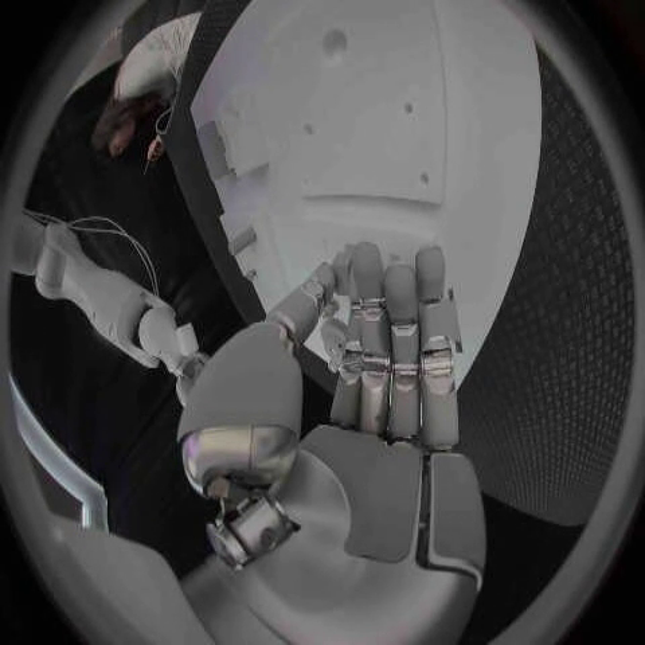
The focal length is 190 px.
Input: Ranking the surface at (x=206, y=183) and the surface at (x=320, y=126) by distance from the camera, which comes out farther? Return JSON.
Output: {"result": "surface at (x=206, y=183)"}
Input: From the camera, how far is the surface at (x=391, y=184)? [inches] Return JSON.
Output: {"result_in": 3.5}
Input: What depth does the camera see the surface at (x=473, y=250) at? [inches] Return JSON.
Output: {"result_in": 3.3}
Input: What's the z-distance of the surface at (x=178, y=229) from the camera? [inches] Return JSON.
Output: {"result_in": 30.2}
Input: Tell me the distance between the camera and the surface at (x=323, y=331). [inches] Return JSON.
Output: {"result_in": 9.1}
